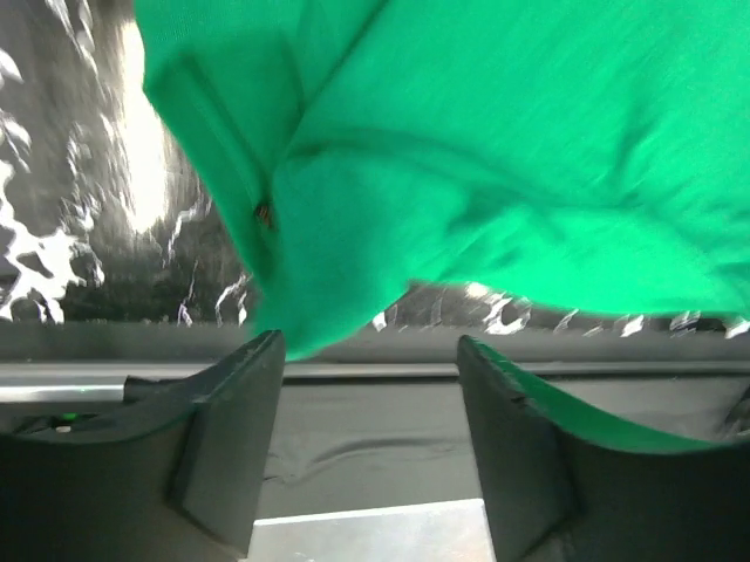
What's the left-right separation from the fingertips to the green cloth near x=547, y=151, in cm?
Maybe 9.3 centimeters right.
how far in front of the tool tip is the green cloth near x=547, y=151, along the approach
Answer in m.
0.131 meters ahead.
